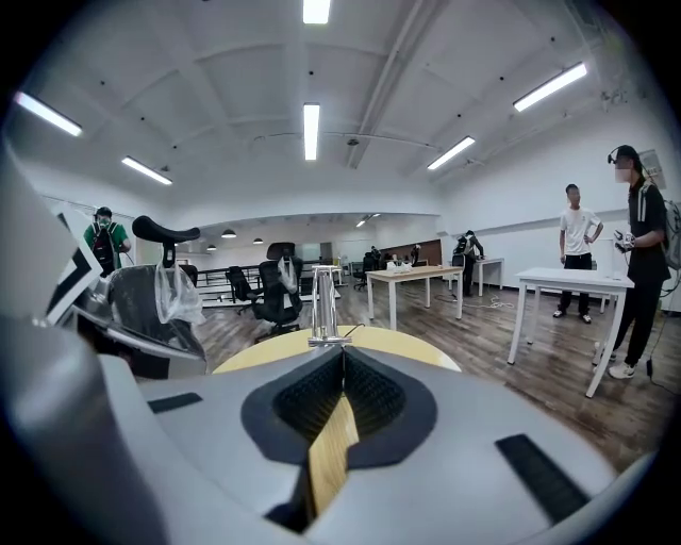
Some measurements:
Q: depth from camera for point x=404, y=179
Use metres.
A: 4.02 metres
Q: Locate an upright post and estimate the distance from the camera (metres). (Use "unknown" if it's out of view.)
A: x=322, y=302, 0.32 metres
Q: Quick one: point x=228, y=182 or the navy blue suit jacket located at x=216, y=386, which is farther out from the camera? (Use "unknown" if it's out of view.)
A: unknown
